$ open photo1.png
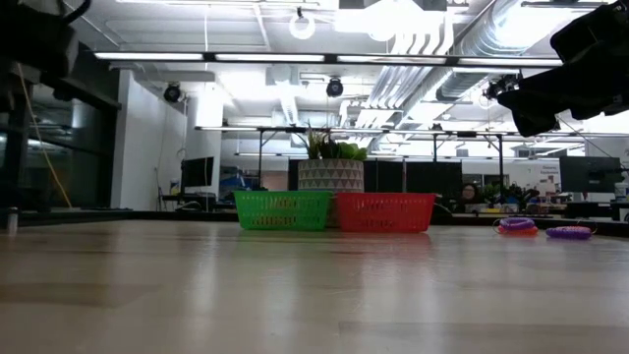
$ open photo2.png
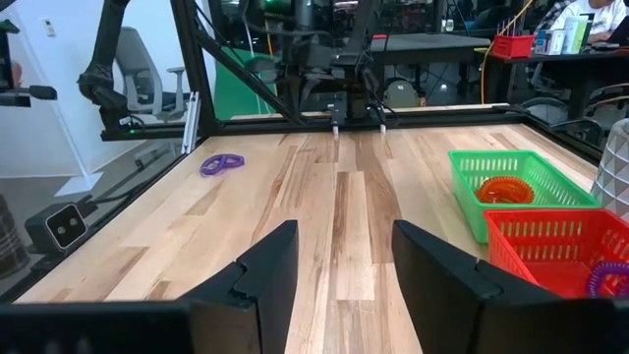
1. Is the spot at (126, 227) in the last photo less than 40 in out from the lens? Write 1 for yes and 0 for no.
1
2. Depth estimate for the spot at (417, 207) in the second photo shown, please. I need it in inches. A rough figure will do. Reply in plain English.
Roughly 17 in from the viewpoint.
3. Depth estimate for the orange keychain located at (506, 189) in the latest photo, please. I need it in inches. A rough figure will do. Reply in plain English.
Maybe 15 in.
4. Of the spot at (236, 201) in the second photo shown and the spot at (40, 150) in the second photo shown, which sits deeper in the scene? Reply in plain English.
Farther: the spot at (40, 150) in the second photo shown
